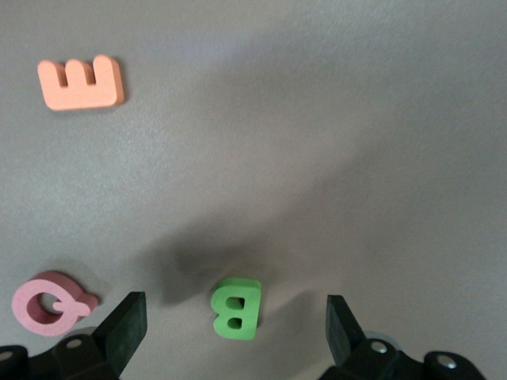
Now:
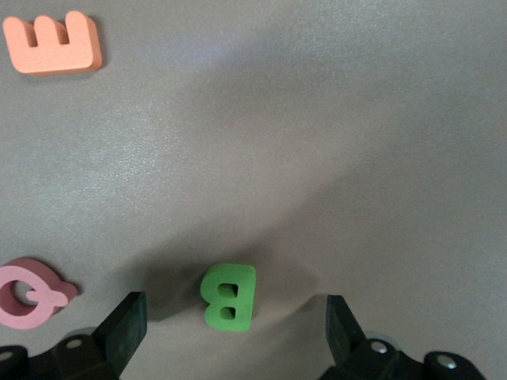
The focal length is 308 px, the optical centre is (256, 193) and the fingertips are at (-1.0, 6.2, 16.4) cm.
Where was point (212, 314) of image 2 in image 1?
[221, 324]
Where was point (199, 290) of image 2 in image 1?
[209, 302]
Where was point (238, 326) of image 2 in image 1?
[244, 335]
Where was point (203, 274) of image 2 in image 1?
[213, 288]
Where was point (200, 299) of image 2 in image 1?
[211, 309]
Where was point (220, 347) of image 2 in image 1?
[228, 353]
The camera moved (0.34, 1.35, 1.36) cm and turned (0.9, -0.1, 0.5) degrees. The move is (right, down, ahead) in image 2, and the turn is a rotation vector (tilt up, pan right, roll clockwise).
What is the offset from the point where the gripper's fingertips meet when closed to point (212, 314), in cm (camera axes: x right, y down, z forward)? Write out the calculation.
Match in image 1: (221, 324)
Lens distortion: small
Without the rotation = (221, 324) rotated by (-0.9, 0.1, -0.5) degrees = (222, 330)
Parallax in y = 330 - 314 = 16 px
Pixels from centre = 330 - 193 = 137 px
Depth = (focal length * move down - pixels from centre * move ahead) / parallax = (308 * 1.35 - 137 * 1.36) / 16 = (415.8 - 186.32) / 16 = 229.48 / 16 = 14.3 cm
Right of the camera = (x - centre x) * depth / focal length = (212 - 256) * 14.3 / 308 = -2.0 cm
Down from the camera = (y - centre y) * depth / focal length = (314 - 193) * 14.3 / 308 = 5.6 cm
From the fingertips = (right, down, depth) - fingertips = (-2.0, 5.6, 14.3) - (-1.0, 6.2, 16.4) = (-1.0, -0.6, -2.1) cm
Would closing now pinch that exact spot? yes
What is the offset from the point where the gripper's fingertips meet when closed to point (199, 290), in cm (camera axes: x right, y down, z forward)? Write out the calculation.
Match in image 1: (209, 302)
Lens distortion: small
Without the rotation = (209, 302) rotated by (-0.9, 0.1, -0.5) degrees = (210, 308)
Parallax in y = 308 - 290 = 18 px
Pixels from centre = 308 - 193 = 115 px
Depth = (focal length * move down - pixels from centre * move ahead) / parallax = (308 * 1.35 - 115 * 1.36) / 18 = (415.8 - 156.4) / 18 = 259.4 / 18 = 14.4 cm
Right of the camera = (x - centre x) * depth / focal length = (199 - 256) * 14.4 / 308 = -2.7 cm
Down from the camera = (y - centre y) * depth / focal length = (290 - 193) * 14.4 / 308 = 4.5 cm
From the fingertips = (right, down, depth) - fingertips = (-2.7, 4.5, 14.4) - (-1.0, 6.2, 16.4) = (-1.7, -1.7, -2.0) cm
Would closing now pinch that exact spot? no
